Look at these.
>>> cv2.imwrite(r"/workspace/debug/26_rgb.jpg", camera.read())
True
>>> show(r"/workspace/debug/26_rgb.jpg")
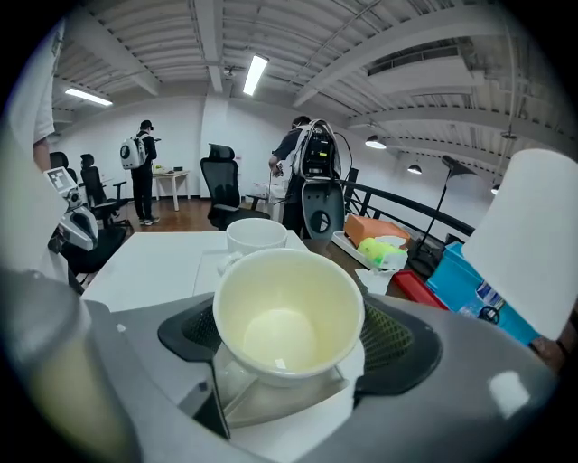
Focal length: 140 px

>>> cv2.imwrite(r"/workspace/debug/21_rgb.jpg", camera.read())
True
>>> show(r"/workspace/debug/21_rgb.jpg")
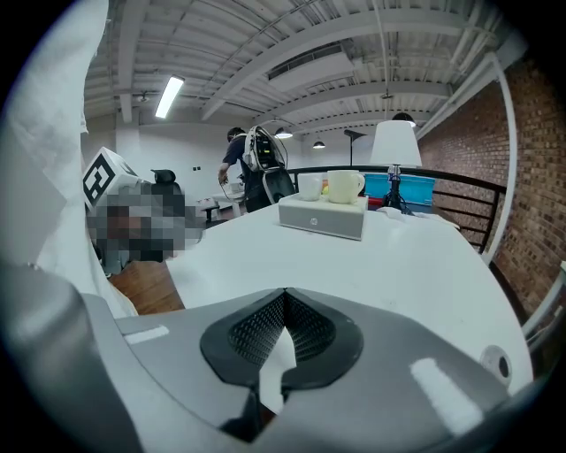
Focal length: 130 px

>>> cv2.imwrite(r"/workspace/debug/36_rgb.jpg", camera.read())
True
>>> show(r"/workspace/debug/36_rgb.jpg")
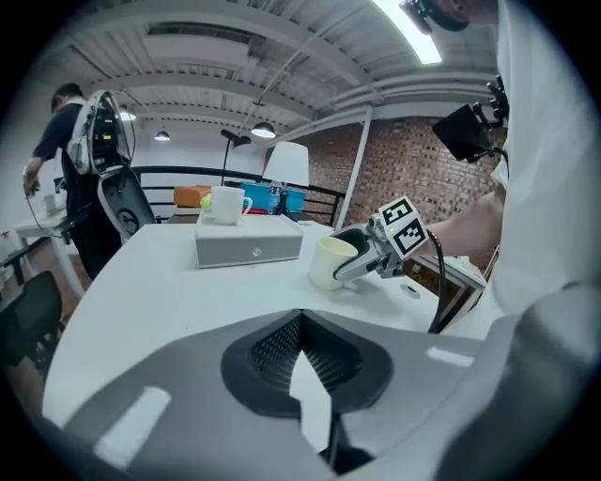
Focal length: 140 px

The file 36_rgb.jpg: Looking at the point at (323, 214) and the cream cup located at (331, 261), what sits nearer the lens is the cream cup located at (331, 261).
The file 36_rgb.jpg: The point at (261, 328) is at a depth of 0.2 feet.
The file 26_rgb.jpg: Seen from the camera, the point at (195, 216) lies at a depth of 7.5 feet.
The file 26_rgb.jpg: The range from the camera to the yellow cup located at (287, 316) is 0.3 feet.
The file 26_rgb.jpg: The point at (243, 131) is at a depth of 9.5 feet.
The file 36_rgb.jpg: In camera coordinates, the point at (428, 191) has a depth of 4.4 feet.
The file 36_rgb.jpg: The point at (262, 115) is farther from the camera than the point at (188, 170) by 7.5 feet.
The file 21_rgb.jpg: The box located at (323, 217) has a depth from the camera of 1.1 feet.
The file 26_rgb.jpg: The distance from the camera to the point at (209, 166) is 3.7 feet.
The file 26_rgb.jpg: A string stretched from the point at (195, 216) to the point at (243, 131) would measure 7.8 feet.
